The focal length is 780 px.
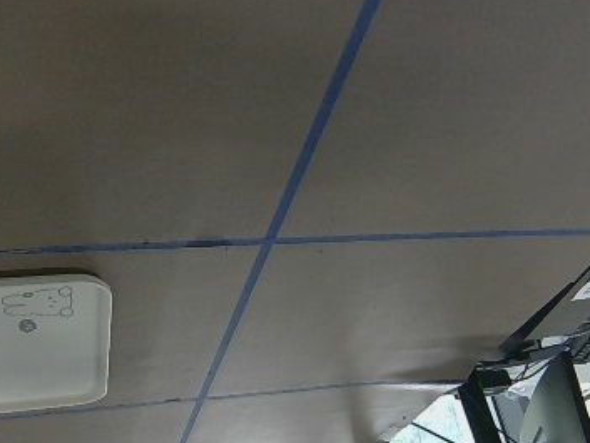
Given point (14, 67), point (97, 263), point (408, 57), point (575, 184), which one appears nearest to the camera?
point (14, 67)

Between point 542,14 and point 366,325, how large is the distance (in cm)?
47.1

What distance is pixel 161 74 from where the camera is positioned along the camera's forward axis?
1.643ft

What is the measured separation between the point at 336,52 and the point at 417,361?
0.637 metres

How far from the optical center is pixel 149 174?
0.588m

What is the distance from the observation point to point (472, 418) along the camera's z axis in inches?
49.85

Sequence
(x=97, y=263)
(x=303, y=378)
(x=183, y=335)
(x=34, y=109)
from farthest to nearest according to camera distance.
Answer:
(x=303, y=378), (x=183, y=335), (x=97, y=263), (x=34, y=109)

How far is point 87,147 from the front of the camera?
0.548m

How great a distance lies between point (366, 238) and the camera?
0.739m

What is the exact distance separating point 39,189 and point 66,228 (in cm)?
5.7

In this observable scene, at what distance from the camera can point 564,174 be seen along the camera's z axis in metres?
0.712

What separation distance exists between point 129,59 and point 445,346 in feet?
2.231

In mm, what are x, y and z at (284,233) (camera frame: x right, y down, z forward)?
(-9, 11, 699)

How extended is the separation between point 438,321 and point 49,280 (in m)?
0.485

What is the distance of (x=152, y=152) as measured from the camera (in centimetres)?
56.6

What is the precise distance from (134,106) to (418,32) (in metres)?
0.194

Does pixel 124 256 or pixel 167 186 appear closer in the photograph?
pixel 167 186

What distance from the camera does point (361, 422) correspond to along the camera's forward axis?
1.252 meters

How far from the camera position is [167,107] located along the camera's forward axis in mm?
530

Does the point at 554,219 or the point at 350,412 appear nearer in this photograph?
the point at 554,219

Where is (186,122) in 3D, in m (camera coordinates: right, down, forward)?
(-0.077, -0.069, 0.547)

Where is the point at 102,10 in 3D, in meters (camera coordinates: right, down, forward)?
(-0.111, -0.121, 0.449)

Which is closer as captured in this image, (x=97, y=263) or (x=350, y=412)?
(x=97, y=263)
